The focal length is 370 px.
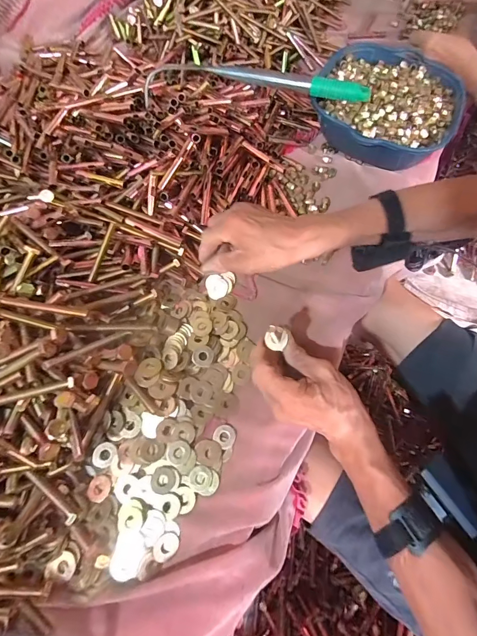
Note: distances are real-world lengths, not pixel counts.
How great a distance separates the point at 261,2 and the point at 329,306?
2.048 feet

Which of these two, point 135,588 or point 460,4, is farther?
point 460,4

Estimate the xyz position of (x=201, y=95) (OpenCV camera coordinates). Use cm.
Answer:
(-5.2, -35.0, 53.2)

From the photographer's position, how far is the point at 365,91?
459 millimetres

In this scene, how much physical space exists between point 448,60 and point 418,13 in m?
0.250

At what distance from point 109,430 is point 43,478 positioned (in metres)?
0.068

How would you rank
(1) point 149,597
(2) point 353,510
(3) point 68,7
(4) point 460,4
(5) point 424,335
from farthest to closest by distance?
(3) point 68,7 > (4) point 460,4 > (5) point 424,335 > (2) point 353,510 > (1) point 149,597

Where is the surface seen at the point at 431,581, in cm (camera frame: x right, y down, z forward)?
(17.0, 21.8, 33.4)

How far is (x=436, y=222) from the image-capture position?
367 mm

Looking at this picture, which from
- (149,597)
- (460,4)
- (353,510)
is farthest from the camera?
(460,4)

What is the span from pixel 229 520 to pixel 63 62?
79.0 centimetres

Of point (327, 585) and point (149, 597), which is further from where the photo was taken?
point (327, 585)

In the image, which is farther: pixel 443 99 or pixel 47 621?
pixel 443 99

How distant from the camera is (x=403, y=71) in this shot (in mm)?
513

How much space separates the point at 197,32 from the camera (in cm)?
61.4

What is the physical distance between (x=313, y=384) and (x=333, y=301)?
0.134m

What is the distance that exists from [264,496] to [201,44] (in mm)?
739

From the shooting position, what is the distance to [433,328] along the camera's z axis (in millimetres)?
532

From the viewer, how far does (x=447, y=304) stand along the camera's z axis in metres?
0.904

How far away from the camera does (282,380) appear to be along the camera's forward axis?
38.1cm

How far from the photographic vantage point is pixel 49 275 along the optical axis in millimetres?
496

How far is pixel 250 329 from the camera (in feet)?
1.574

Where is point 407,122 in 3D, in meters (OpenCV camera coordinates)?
(0.257, -0.298, 0.483)
